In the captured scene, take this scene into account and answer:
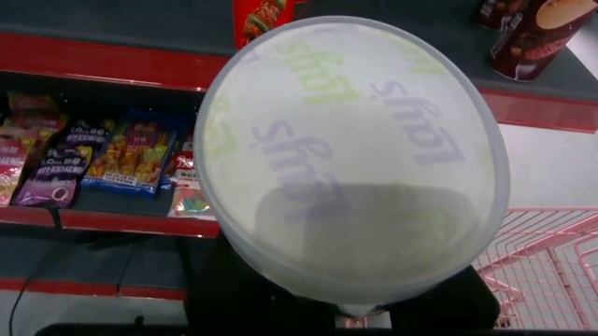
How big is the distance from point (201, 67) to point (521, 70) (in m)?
0.386

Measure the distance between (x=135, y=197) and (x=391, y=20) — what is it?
609 mm

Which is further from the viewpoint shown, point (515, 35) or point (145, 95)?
point (145, 95)

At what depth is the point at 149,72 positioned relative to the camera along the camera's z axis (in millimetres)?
350

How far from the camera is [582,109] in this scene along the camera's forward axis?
39.4 cm

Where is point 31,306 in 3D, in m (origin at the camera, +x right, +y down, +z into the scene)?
(-0.815, 0.416, 0.937)

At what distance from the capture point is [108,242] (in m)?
0.973

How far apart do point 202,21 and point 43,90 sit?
2.059 feet

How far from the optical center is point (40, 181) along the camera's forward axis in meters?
0.657

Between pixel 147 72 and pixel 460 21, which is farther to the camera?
pixel 460 21

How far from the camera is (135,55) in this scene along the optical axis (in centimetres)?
34.1

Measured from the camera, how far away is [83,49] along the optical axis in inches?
13.34

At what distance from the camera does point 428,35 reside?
43.5 centimetres

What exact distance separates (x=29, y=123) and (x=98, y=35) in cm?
57.7

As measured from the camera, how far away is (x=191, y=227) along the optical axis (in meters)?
0.667

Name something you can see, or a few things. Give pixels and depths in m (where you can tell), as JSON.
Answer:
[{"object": "shelf", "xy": [93, 56], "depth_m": 0.342}, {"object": "pink cart", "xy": [551, 271]}, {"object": "can", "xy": [350, 160]}]

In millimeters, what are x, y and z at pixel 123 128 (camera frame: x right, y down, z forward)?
(-422, -100, 738)
